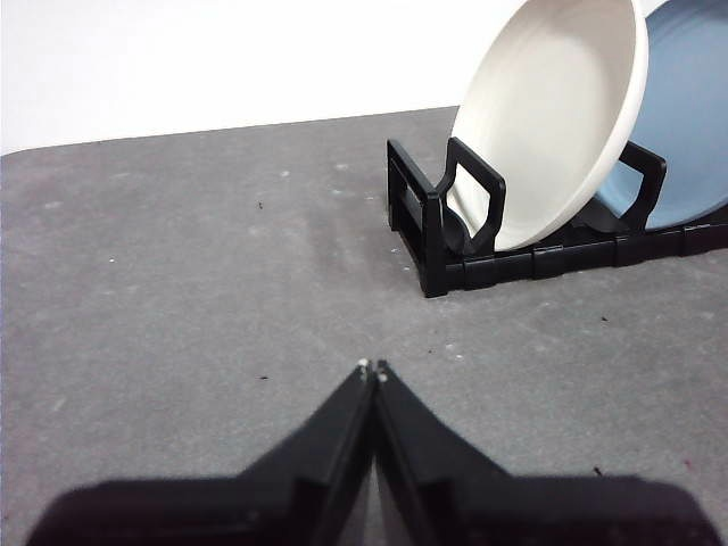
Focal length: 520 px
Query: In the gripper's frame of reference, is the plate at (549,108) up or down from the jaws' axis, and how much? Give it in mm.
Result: 52 mm up
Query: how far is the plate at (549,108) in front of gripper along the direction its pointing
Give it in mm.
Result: 291 mm
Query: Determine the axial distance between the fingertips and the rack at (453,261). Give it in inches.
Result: 9.3 in
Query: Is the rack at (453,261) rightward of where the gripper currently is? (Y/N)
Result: Y
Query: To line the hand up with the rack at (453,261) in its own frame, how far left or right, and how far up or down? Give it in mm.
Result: 58 mm right, 49 mm down
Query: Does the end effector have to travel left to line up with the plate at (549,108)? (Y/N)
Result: N
